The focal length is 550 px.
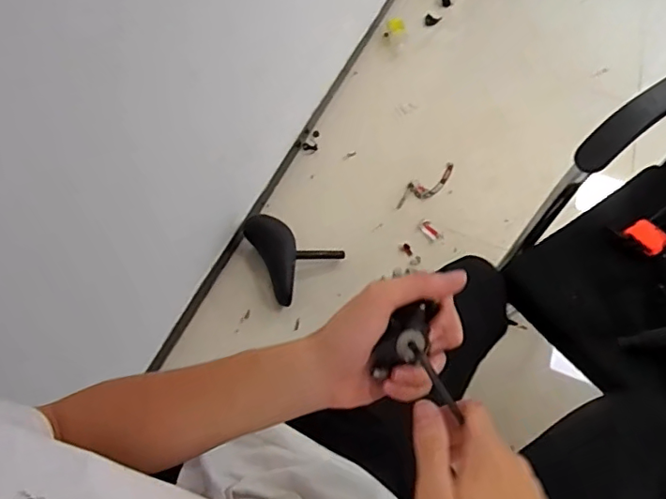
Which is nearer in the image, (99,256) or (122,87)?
(122,87)

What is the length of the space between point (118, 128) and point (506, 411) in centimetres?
90.4

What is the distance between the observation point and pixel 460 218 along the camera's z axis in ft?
4.711

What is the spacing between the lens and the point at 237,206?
4.034 ft

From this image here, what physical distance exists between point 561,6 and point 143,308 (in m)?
1.997

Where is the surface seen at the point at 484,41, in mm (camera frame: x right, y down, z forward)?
(632, -867, 2294)

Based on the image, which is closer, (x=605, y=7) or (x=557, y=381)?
(x=557, y=381)

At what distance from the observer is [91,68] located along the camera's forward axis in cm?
81.0

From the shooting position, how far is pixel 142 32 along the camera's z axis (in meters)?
0.819

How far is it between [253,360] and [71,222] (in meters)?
0.761

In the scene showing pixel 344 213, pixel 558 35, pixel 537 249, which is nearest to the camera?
pixel 537 249

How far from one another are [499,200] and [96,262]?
1.027 m

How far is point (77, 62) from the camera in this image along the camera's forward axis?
79.3 centimetres

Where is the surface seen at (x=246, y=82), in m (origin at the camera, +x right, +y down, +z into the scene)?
(-0.196, -0.378, 1.241)

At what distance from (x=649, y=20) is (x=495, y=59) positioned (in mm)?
688

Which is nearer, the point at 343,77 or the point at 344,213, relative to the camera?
the point at 344,213

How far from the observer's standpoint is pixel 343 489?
473 mm

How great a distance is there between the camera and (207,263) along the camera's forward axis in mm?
1203

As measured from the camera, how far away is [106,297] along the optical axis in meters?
1.110

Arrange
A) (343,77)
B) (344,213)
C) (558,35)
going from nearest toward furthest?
(344,213) < (343,77) < (558,35)

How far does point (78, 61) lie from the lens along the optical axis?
31.18 inches

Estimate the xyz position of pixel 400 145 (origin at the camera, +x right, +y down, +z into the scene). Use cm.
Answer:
(19.3, -29.8, 158.3)

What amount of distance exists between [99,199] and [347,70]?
0.967 meters
